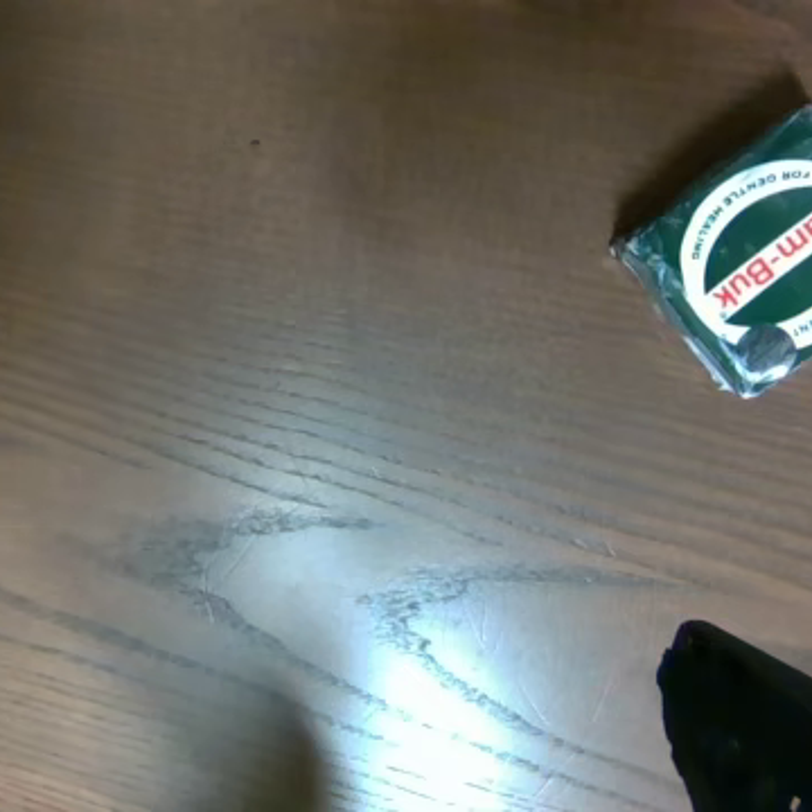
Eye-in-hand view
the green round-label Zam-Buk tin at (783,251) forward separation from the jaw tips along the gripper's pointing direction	14 cm
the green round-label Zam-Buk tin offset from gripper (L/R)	14 cm right
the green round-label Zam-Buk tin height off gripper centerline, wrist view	2 cm up
